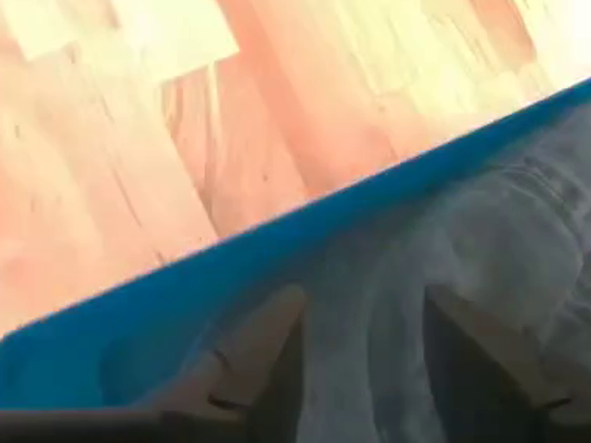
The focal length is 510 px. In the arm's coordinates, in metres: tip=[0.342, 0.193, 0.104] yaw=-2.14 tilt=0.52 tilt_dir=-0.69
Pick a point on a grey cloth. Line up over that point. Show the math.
Grey cloth: at (492, 239)
Going straight down, the gripper lands at: (326, 304)
Error right in the image ≈ 0.047 m
Error up in the image ≈ 0.021 m
Image right, in the arm's axes = (cos(yaw), sin(yaw)) = (cos(-2.14), sin(-2.14)) = (-0.539, -0.842)
Image up, in the arm's axes = (-sin(yaw), cos(yaw)) = (0.842, -0.539)
Move = error right * image right + error up * image up = 0.047 * (-0.539, -0.842) + 0.021 * (0.842, -0.539) = (-0.008, -0.051) m
Goal = tip + move = (0.342, 0.193) + (-0.008, -0.051) = (0.334, 0.142) m
Distance to move = sqrt((-0.008)^2 + (-0.051)^2) = 0.052 m
Lined up before moving (within 0.02 m)? 0.052 >= 0.02, so no
